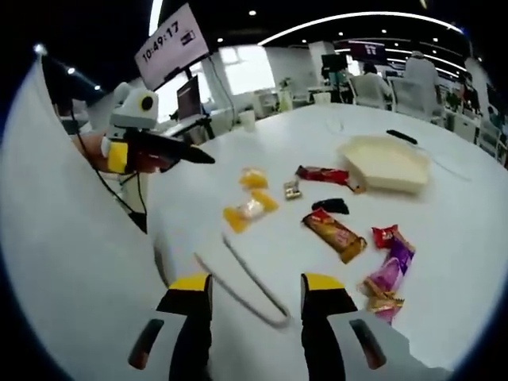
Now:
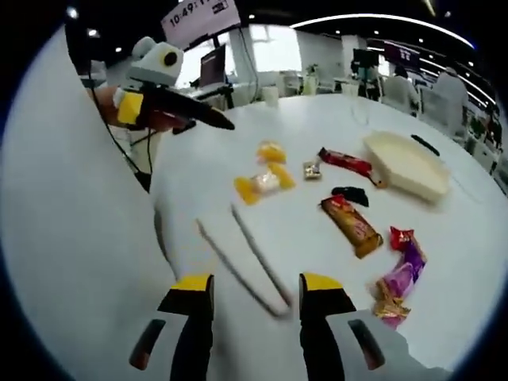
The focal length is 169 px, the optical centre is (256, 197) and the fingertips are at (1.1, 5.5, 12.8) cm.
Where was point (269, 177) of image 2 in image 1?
[253, 204]
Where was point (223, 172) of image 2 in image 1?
[212, 204]
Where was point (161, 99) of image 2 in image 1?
[144, 143]
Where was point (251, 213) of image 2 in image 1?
[241, 241]
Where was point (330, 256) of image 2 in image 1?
[317, 266]
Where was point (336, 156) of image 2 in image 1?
[313, 172]
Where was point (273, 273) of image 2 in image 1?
[268, 290]
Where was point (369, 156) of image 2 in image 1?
[345, 164]
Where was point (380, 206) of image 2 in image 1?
[361, 211]
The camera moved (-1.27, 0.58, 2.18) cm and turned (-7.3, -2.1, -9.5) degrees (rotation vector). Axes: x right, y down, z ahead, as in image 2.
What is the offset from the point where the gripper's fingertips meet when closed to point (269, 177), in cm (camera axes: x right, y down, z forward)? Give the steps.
In image 1: (253, 204)
Lens distortion: small
Without the rotation = (253, 204) rotated by (7.3, 2.1, 9.5) degrees = (260, 182)
Shift in x = 260 - 269 = -9 px, too small to triangulate
Depth by eye ~ 23.5 cm
Right of the camera = (x - centre x) * depth / focal length = (269 - 256) * 23.5 / 169 = 1.8 cm
Down from the camera = (y - centre y) * depth / focal length = (177 - 197) * 23.5 / 169 = -2.8 cm
From the fingertips = (right, down, depth) - fingertips = (1.8, -2.8, 23.5) - (1.1, 5.5, 12.8) = (0.7, -8.3, 10.7) cm
Would closing now pinch that exact spot? no
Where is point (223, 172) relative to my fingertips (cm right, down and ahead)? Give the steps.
In image 1: (212, 204)
Lens distortion: small
Without the rotation = (212, 204) rotated by (7.3, 2.1, 9.5) degrees = (220, 176)
Shift in y = 176 - 172 = 4 px, too small to triangulate
Depth by eye ~ 28.4 cm
Right of the camera ~ -5.8 cm
Down from the camera ~ -4.2 cm
From the fingertips = (right, down, depth) - fingertips = (-5.8, -4.2, 28.4) - (1.1, 5.5, 12.8) = (-6.9, -9.7, 15.6) cm
Would closing now pinch that exact spot? no
